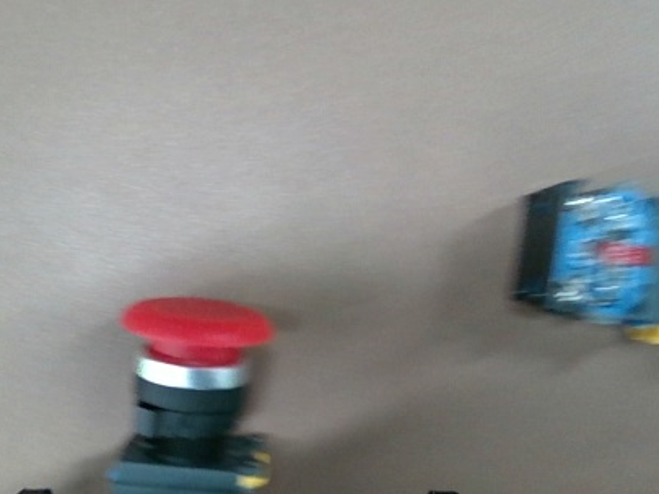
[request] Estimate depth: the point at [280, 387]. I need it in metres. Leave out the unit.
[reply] 0.182
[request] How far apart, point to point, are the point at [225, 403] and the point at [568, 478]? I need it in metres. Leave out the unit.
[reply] 0.108
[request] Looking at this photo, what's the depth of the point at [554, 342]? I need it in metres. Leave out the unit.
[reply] 0.192
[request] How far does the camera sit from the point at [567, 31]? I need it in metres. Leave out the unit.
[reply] 0.193
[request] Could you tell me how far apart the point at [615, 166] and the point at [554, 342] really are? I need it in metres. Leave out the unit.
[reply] 0.055
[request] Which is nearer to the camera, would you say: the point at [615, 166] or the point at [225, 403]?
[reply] point at [225, 403]
